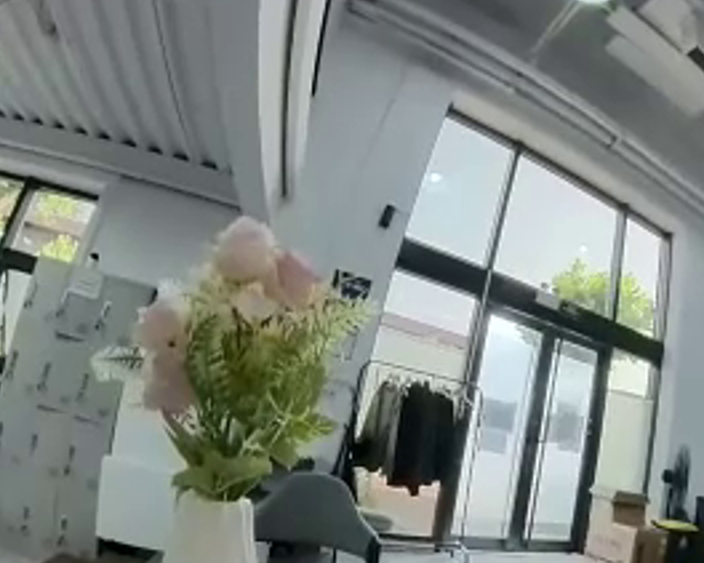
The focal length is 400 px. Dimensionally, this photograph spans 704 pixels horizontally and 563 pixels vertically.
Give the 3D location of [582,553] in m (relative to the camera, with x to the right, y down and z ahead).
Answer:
(2.135, 2.779, 3.021)

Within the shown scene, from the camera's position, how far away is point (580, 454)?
3.437m

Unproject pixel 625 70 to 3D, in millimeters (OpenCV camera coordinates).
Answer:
(2896, -2742, 3995)

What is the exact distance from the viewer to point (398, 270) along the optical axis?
3772 mm

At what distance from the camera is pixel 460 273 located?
12.589 ft

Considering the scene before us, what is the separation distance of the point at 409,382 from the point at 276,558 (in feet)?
5.122

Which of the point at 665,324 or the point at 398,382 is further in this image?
the point at 665,324

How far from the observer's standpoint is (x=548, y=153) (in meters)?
4.369

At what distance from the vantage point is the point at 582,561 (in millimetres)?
2758

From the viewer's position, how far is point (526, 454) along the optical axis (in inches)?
132.90

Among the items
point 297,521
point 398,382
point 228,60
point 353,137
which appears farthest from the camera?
point 353,137

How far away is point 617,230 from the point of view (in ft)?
14.271

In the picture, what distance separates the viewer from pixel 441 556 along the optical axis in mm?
2910

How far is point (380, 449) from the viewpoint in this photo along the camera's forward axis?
111.28 inches

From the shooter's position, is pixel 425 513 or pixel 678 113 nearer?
pixel 425 513

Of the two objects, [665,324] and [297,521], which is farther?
[665,324]

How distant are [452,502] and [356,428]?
3.627ft

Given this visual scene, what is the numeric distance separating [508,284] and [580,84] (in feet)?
8.684

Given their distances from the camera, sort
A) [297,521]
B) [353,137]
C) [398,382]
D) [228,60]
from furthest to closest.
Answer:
[353,137]
[398,382]
[228,60]
[297,521]

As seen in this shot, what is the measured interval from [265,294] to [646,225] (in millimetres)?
5719

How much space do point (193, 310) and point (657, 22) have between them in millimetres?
4677

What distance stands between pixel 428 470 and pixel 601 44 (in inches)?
190.56

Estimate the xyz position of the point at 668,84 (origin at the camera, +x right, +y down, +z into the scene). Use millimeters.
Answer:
(3003, -2348, 3347)
